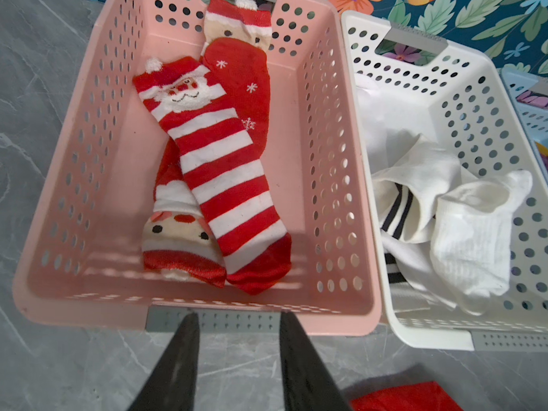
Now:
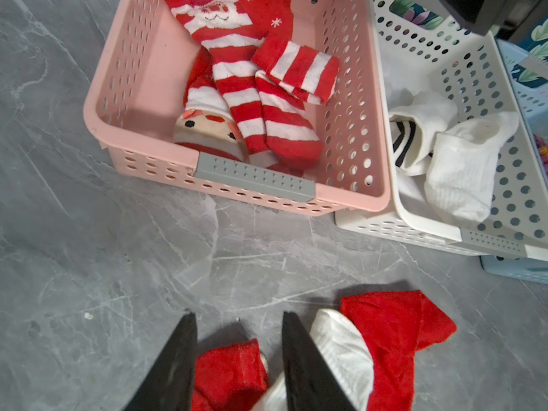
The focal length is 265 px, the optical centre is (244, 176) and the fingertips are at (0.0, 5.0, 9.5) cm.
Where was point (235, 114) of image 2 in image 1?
[205, 211]
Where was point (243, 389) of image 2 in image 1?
out of view
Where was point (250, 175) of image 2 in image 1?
[209, 324]
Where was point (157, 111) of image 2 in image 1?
[126, 212]
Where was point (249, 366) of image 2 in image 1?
out of view
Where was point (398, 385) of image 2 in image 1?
out of view
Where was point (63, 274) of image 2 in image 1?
out of view
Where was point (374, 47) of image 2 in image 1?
[354, 113]
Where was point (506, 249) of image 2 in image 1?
[531, 347]
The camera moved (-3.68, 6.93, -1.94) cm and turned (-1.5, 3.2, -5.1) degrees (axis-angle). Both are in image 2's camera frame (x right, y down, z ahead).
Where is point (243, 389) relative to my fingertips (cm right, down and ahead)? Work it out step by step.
In image 1: out of view, so can't triangulate
Depth by eye ≈ 19.3 cm
Right of the camera ≈ 0.0 cm
Down from the camera ≈ 14.6 cm
From the fingertips = (right, down, depth) - fingertips = (0.0, 14.6, 19.3) - (0.0, 5.0, 9.5) = (0.0, 9.6, 9.8) cm
Would closing now pinch that exact spot? no
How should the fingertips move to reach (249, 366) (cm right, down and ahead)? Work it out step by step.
In image 1: out of view, so can't triangulate
Depth by eye ≈ 19.4 cm
Right of the camera ≈ 0.4 cm
Down from the camera ≈ 13.1 cm
From the fingertips = (right, down, depth) - fingertips = (0.4, 13.1, 19.4) - (0.0, 5.0, 9.5) = (0.4, 8.1, 9.9) cm
Would closing now pinch that exact spot? no
